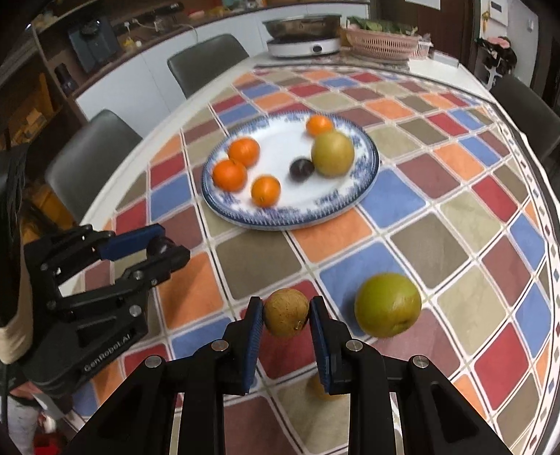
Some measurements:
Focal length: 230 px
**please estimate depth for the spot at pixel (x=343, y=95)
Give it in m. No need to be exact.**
~0.36 m

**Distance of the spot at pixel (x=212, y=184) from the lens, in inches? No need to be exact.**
~10 in

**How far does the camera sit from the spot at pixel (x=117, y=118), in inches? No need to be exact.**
~24 in

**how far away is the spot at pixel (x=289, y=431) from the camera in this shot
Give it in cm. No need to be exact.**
~12 cm

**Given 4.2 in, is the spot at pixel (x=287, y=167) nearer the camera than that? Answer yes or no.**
no

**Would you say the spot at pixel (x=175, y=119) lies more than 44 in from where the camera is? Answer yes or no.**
no

